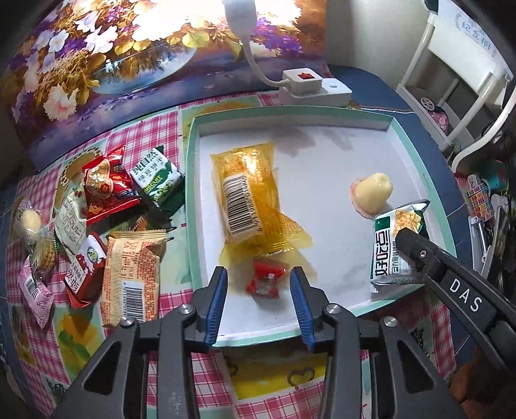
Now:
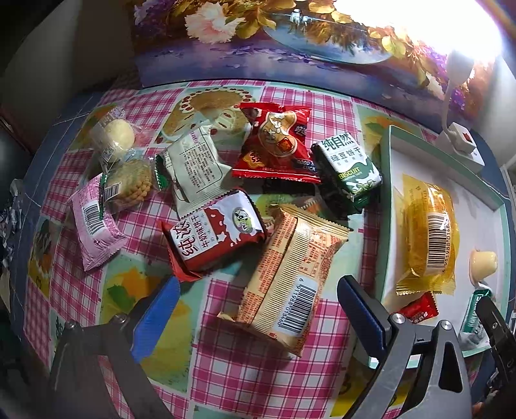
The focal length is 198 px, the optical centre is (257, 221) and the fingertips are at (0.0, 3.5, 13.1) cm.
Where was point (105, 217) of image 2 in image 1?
[38, 285]
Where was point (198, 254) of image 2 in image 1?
[79, 287]
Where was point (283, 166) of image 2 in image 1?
[113, 202]
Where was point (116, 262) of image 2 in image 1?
[56, 314]
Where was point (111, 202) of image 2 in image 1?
[37, 273]
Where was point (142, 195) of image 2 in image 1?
[52, 260]
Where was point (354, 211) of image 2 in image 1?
[168, 212]
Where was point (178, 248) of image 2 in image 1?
[71, 288]
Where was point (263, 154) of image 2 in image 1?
[98, 201]
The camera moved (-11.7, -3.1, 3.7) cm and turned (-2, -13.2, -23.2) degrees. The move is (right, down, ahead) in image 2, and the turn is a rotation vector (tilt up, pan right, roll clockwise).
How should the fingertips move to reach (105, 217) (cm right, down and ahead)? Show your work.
In image 1: (38, 285)
Lens distortion: too large to triangulate
Depth by eye ≈ 15.4 cm
Right of the camera ≈ -15.0 cm
Down from the camera ≈ -0.4 cm
Offset = (right, down, depth) − fingertips = (-15.0, -0.4, 15.4) − (0.0, 3.5, 13.1) = (-15.0, -3.9, 2.3) cm
Would closing now pinch that exact spot? no
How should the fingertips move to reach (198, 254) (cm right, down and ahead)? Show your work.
In image 1: (79, 287)
Lens distortion: too large to triangulate
Depth by eye ≈ 13.6 cm
Right of the camera ≈ -4.2 cm
Down from the camera ≈ 2.4 cm
Offset = (right, down, depth) − fingertips = (-4.2, 2.4, 13.6) − (0.0, 3.5, 13.1) = (-4.2, -1.1, 0.5) cm
Would closing now pinch that exact spot? maybe
